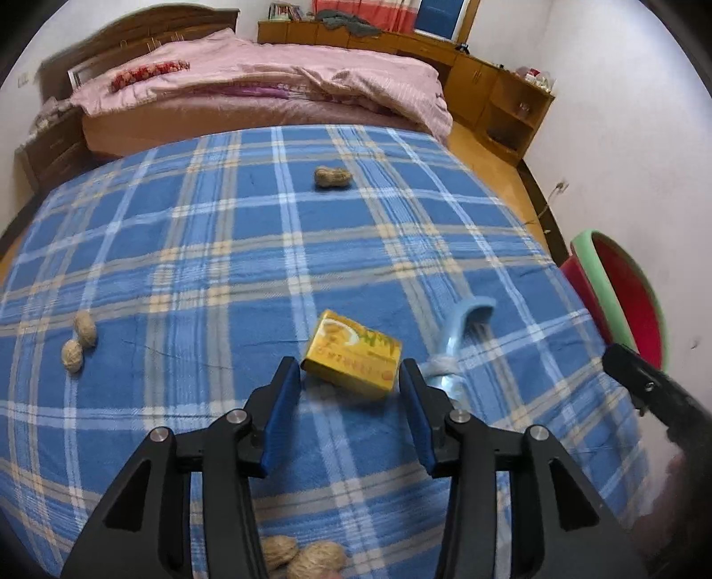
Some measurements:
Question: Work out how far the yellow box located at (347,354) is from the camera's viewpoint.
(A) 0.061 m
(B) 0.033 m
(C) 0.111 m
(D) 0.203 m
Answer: (C)

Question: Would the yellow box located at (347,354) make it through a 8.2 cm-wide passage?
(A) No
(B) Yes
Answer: (B)

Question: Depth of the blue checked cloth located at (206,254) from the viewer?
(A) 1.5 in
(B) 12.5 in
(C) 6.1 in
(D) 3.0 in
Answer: (C)

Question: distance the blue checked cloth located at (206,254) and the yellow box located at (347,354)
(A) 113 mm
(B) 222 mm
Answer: (A)

